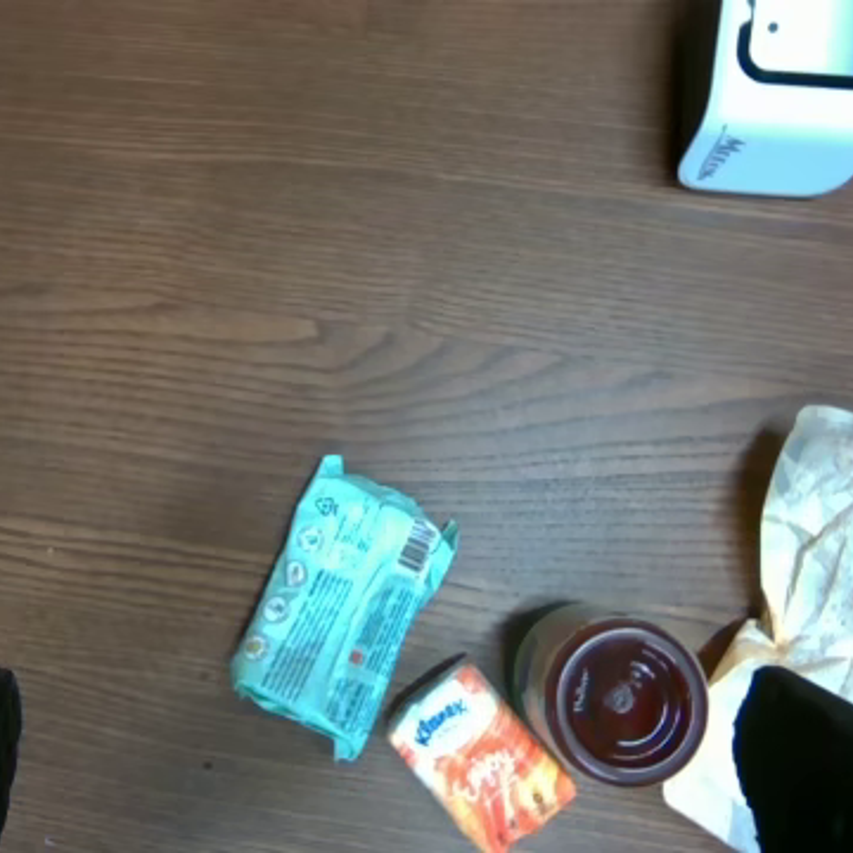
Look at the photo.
Starting above the teal packet at (363,560), does the gripper need to move right in the image to reach the dark red lid? Answer in JSON. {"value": "yes"}
Suppose someone exchanges the positions of the teal packet at (363,560) and the dark red lid; where would the dark red lid sit relative to the teal packet at (363,560) in the photo, left or right? Answer in JSON. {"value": "left"}
Scrolling through this picture from its lower end, which of the dark red lid or the teal packet at (363,560) do you come across first? Answer in JSON. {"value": "the dark red lid"}
